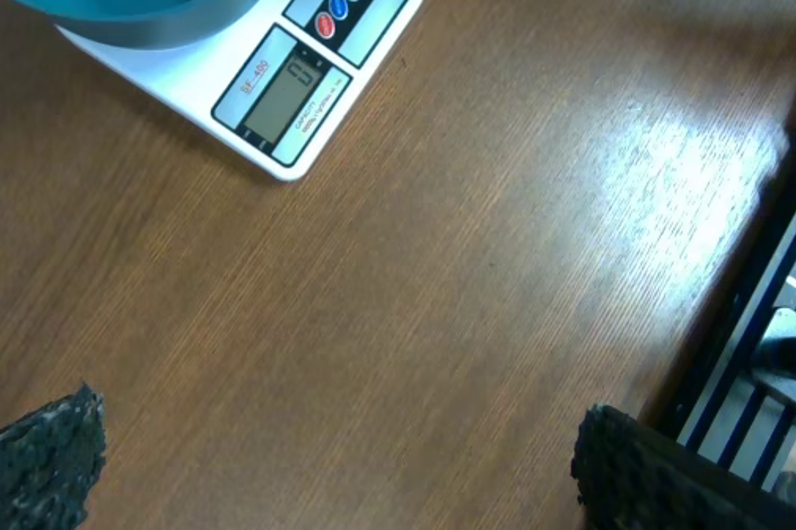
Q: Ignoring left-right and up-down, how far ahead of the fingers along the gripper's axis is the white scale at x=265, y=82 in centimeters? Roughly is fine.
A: 24 cm.
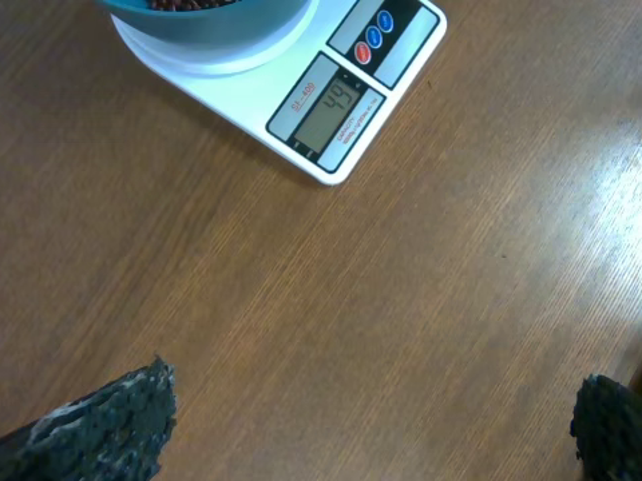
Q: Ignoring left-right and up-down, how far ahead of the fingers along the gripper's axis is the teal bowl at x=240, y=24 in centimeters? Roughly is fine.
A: 20 cm.
